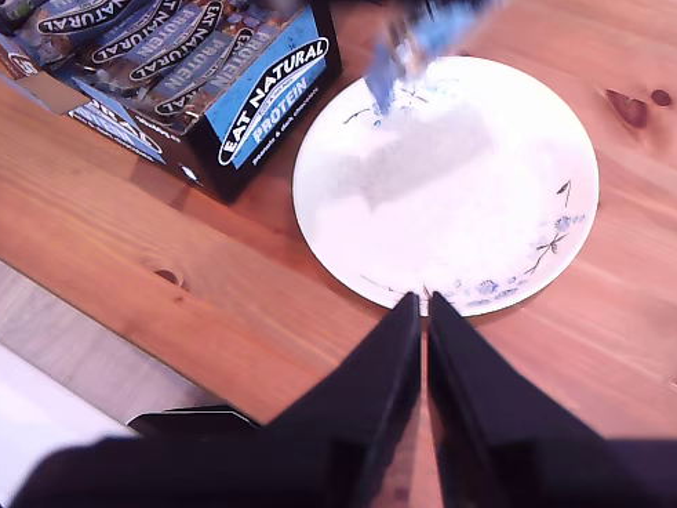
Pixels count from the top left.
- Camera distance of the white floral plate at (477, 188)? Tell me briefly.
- Somewhere near 42.1 cm.
